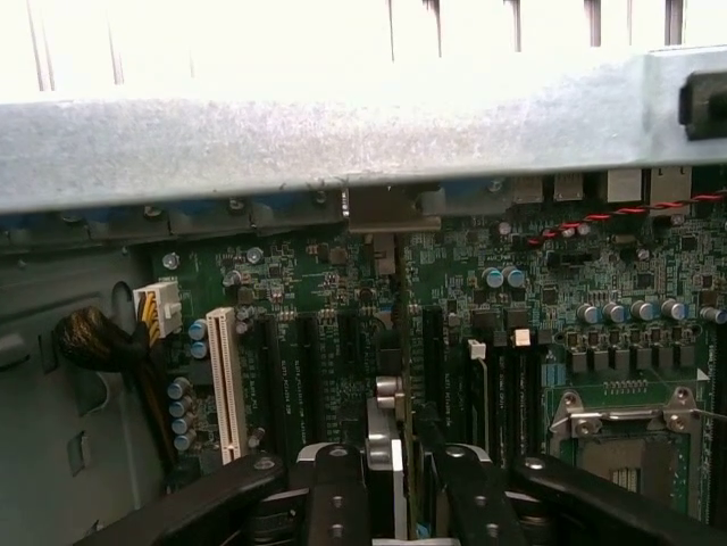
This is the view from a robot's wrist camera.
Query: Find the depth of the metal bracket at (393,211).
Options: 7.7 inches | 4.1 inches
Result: 4.1 inches
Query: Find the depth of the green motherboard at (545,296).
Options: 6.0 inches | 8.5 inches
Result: 8.5 inches
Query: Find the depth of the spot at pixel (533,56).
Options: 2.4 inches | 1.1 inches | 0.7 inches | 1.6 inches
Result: 2.4 inches
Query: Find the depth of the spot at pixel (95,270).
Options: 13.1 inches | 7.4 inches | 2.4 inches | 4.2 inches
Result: 7.4 inches
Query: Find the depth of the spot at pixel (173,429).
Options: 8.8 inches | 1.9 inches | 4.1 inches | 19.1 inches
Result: 8.8 inches
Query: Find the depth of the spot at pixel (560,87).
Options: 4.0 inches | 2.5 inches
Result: 2.5 inches
